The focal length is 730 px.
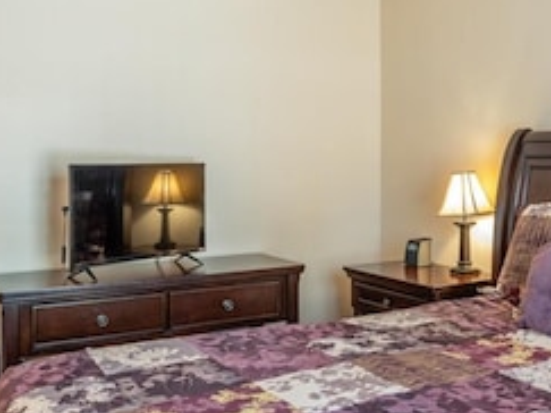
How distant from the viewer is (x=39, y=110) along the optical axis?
3.62 metres

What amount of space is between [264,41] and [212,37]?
1.04 ft

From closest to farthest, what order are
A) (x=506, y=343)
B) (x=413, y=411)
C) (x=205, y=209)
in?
(x=413, y=411)
(x=506, y=343)
(x=205, y=209)

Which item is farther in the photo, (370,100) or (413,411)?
(370,100)

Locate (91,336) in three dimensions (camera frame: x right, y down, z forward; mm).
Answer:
(-761, 549, 3255)

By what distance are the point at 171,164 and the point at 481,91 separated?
5.31 ft

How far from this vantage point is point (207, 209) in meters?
4.06

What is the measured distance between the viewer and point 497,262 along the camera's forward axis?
3380 mm

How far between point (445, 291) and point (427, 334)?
2.96 feet

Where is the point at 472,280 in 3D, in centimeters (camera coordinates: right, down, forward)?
(95, 35, 343)

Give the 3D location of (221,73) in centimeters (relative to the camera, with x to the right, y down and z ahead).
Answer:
(-28, -72, 403)

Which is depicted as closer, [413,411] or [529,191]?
[413,411]

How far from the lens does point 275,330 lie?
255 cm

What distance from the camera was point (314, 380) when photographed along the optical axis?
1982 millimetres

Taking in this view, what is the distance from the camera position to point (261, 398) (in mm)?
1850

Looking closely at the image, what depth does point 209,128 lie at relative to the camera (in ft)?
13.2

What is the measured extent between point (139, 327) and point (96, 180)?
679 mm

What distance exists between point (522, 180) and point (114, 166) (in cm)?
186

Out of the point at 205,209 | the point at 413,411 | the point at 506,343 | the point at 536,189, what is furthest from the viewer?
the point at 205,209

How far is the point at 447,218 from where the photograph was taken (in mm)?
3964

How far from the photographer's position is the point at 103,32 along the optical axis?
3.72m

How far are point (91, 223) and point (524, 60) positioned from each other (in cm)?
215
